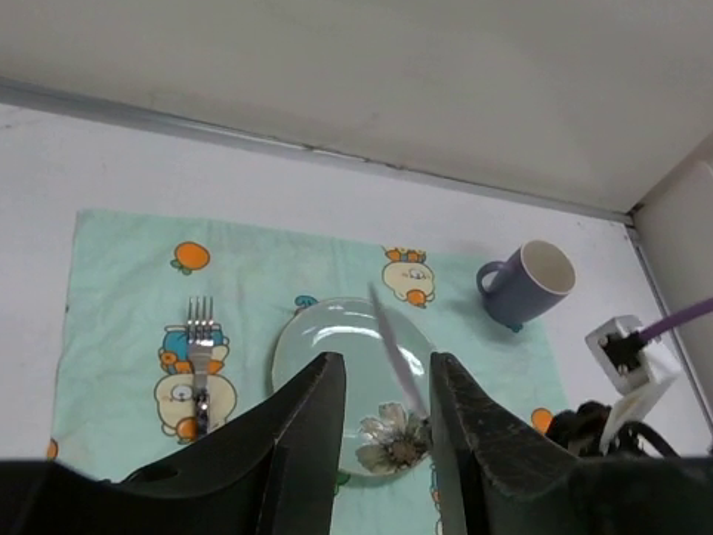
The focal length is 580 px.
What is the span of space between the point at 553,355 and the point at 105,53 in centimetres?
63.6

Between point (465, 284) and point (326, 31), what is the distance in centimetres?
34.4

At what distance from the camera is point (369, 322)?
25.72 inches

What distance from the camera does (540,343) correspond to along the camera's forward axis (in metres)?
0.74

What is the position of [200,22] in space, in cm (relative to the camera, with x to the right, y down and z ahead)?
(-16.3, -25.7, 63.6)

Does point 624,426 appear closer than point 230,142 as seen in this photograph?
Yes

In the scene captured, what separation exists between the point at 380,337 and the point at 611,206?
584mm

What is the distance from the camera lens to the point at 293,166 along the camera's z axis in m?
0.75

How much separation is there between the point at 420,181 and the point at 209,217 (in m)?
0.32

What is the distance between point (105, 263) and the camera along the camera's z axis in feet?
1.91

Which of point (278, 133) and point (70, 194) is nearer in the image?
point (70, 194)

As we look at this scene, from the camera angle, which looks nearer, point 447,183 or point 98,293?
point 98,293

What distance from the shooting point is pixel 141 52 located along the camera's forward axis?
0.66 metres

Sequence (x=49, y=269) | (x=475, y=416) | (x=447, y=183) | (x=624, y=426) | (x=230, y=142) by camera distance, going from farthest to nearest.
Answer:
(x=447, y=183)
(x=230, y=142)
(x=49, y=269)
(x=624, y=426)
(x=475, y=416)

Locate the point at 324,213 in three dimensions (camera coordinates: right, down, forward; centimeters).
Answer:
(-3.8, -6.6, 72.6)

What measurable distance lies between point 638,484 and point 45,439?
538mm

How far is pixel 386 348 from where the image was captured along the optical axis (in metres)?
0.64

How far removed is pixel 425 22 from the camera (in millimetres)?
664

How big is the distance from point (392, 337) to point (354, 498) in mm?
185

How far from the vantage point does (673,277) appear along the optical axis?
936 millimetres

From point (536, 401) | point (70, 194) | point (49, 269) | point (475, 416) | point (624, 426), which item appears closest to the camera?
point (475, 416)

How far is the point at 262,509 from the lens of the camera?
71 millimetres

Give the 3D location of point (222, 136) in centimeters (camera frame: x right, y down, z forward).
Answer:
(-16.3, -16.0, 73.5)
